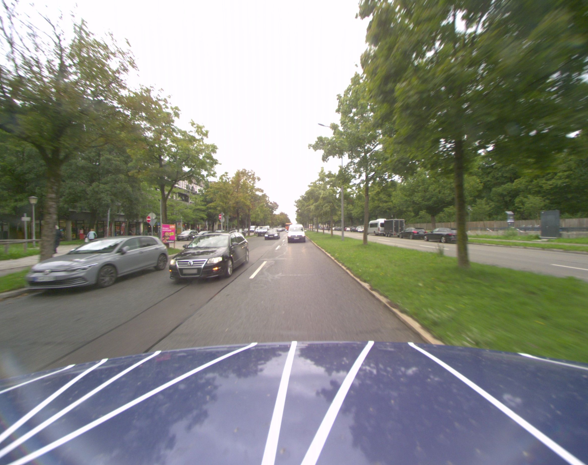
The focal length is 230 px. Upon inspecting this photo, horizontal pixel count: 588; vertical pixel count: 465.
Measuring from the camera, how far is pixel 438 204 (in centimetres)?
3287

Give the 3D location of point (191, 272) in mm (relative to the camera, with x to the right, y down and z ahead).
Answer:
(-2911, 1120, 6451)

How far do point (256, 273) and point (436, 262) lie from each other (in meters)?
6.68

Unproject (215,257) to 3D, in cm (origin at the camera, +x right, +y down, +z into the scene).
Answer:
(-240, 75, 692)

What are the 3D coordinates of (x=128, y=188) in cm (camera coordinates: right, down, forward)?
(-1721, -452, 2347)

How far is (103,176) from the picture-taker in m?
23.3

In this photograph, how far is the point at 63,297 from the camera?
6.28 meters

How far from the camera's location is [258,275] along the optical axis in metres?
8.16

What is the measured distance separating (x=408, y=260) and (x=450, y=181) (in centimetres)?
331

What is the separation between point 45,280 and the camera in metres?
5.77

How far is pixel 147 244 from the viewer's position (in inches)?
347

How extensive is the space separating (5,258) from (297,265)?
46.7ft

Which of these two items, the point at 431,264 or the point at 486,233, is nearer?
the point at 431,264

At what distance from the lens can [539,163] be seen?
16.1ft

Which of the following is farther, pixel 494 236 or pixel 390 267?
pixel 494 236

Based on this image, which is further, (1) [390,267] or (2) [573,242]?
(2) [573,242]

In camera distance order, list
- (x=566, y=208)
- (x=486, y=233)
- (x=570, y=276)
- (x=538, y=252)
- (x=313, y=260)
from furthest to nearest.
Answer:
1. (x=566, y=208)
2. (x=486, y=233)
3. (x=538, y=252)
4. (x=313, y=260)
5. (x=570, y=276)

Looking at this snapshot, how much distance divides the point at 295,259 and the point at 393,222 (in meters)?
24.9

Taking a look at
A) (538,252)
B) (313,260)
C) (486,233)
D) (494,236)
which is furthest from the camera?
(486,233)

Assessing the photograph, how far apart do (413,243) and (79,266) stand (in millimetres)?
20459

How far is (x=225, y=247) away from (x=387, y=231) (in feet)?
97.9

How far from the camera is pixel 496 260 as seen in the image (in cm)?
996

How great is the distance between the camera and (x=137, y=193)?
2705 centimetres
